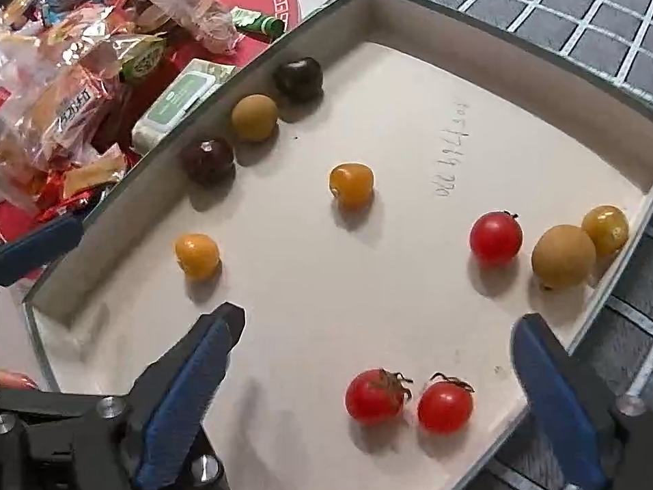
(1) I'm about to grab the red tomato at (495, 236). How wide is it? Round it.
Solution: 1 in
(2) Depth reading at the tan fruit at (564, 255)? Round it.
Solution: 6 in
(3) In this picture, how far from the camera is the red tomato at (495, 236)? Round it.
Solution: 6 in
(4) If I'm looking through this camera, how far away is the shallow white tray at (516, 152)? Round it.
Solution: 8 in
